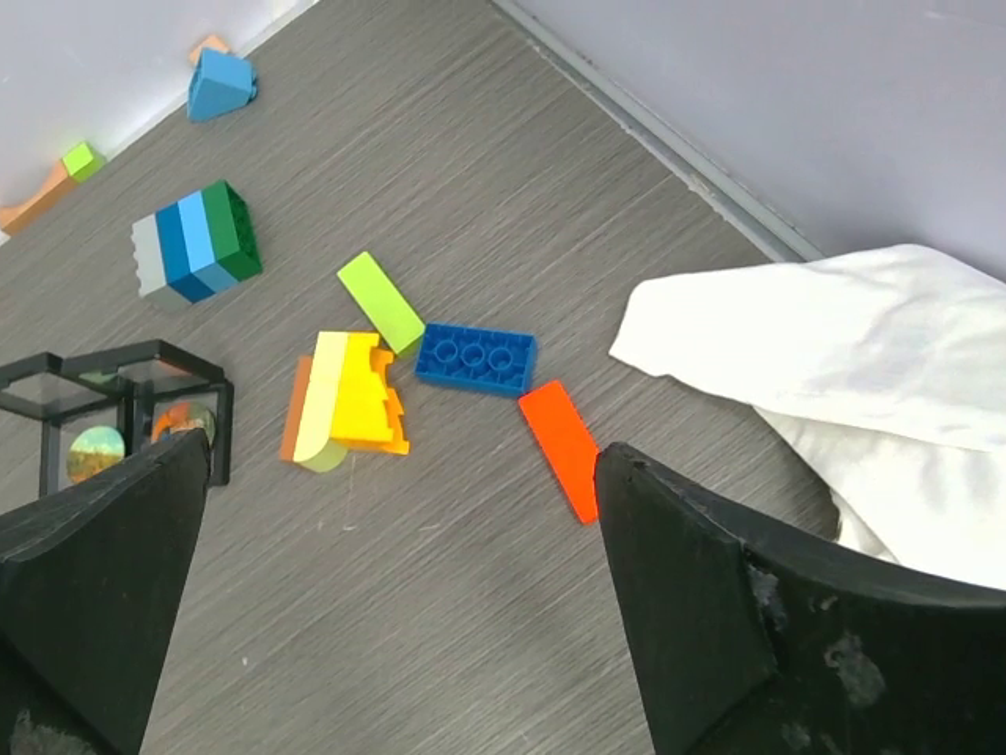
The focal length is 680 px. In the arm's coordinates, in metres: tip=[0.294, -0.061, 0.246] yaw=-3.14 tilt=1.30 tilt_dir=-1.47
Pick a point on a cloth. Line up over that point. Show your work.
Cloth: pixel (899, 362)
Where the gripper would land: (550, 577)
Error right in the image ≈ 0.164 m
Error up in the image ≈ 0.080 m
Image right, in the arm's axes = (cos(yaw), sin(yaw)) = (cos(-3.14), sin(-3.14)) = (-1.000, -0.002)
Image up, in the arm's axes = (-sin(yaw), cos(yaw)) = (0.002, -1.000)
Move = error right × image right + error up × image up = 0.164 × (-1.000, -0.002) + 0.080 × (0.002, -1.000) = (-0.164, -0.080) m
New position = tip + move = (0.294, -0.061) + (-0.164, -0.080) = (0.130, -0.141) m
Distance to move = √((-0.164)² + (-0.080)²) = 0.182 m
Lined up before the move (within 0.02 m)? 0.182 ≥ 0.02, so no
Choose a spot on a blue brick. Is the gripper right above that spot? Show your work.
Blue brick: pixel (469, 357)
Where the gripper would land: (550, 577)
Error right in the image ≈ -0.035 m
Error up in the image ≈ 0.120 m
Image right, in the arm's axes = (cos(yaw), sin(yaw)) = (cos(-3.14), sin(-3.14)) = (-1.000, -0.002)
Image up, in the arm's axes = (-sin(yaw), cos(yaw)) = (0.002, -1.000)
Move = error right × image right + error up × image up = -0.035 × (-1.000, -0.002) + 0.120 × (0.002, -1.000) = (0.035, -0.120) m
New position = tip + move = (0.294, -0.061) + (0.035, -0.120) = (0.329, -0.181) m
Distance to move = √(0.035² + (-0.120)²) = 0.125 m
Lined up (within 0.02 m)? 0.125 ≥ 0.02, so no
